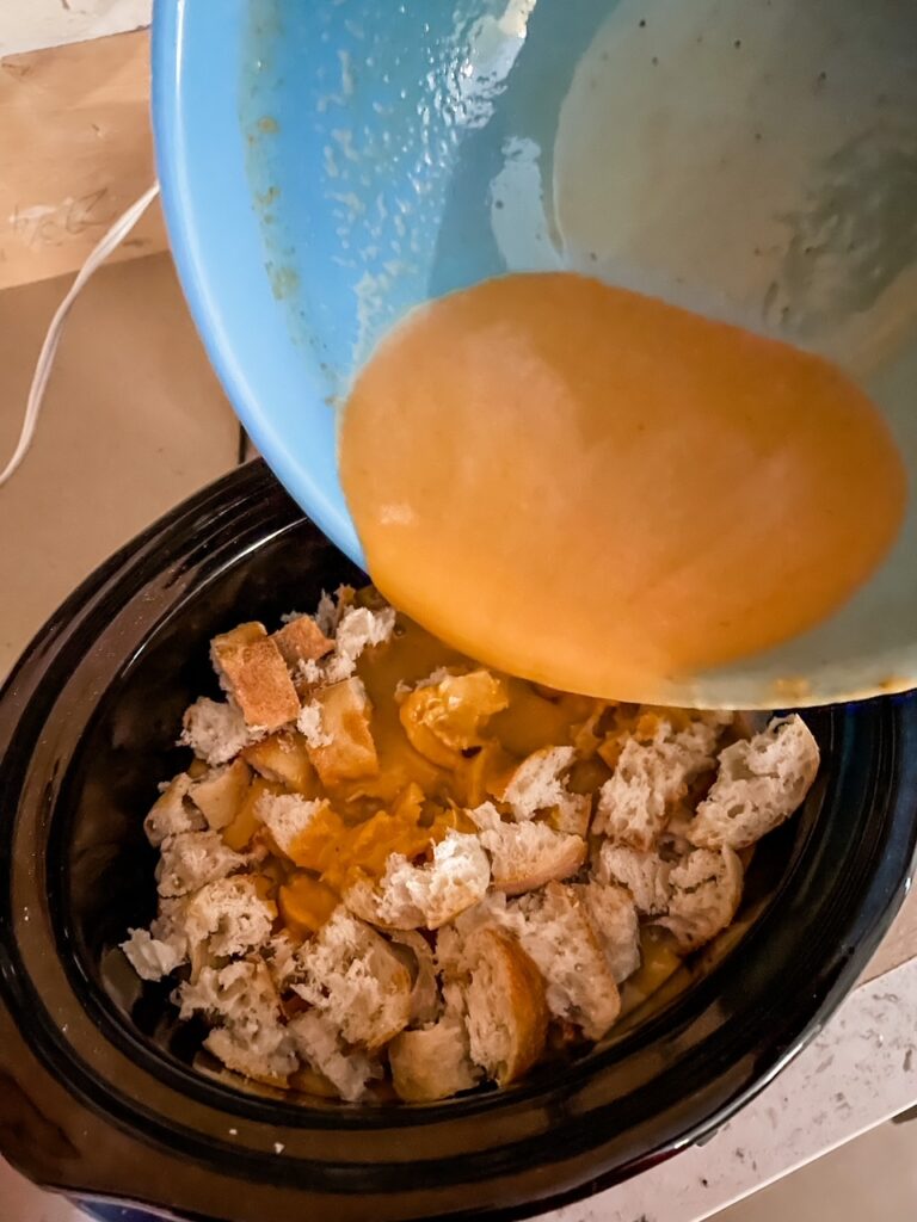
How far does the torn bread chunk seen at (503,1006) lie from the point of view of this shot? Tell me briefly. Answer: The torn bread chunk seen at (503,1006) sits about 57.8 centimeters away.
What would the torn bread chunk seen at (503,1006) measure tip to tip? Tell me briefly. Answer: I'd say 5.5 centimeters.
Edge to edge, how wide is the torn bread chunk seen at (503,1006)? Tell me briefly. Answer: I'd say 2.9 centimeters.
